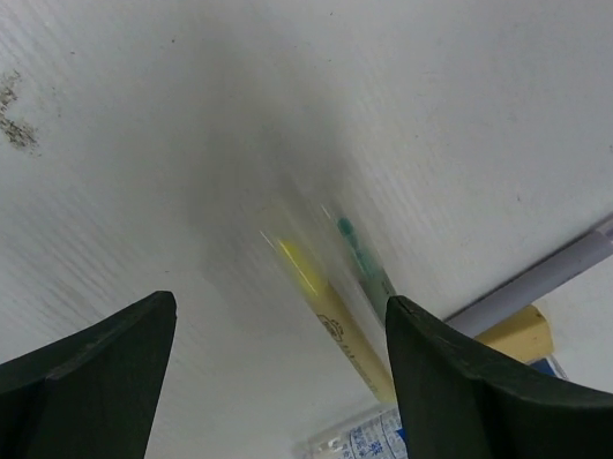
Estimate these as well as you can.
A string stretched from the surface at (462,36) to the surface at (31,345) would measure 0.19 metres.
A string stretched from the surface at (177,128) to the surface at (70,57) would measure 0.03 metres.
A string stretched from the surface at (433,331) to the surface at (206,305) would measure 0.10 metres.
Judging by eye, the surface at (385,55) is 0.14 metres from the camera.
Ranking the surface at (70,57) and the surface at (31,345) by depth, the farther comes out as the surface at (31,345).
From the viewpoint of this photo, the surface at (177,128) is 0.14 metres away.
The distance between the lens and the surface at (462,36) is 0.14 metres.
Of the two, the surface at (433,331) and the surface at (206,305), the farther is the surface at (206,305).
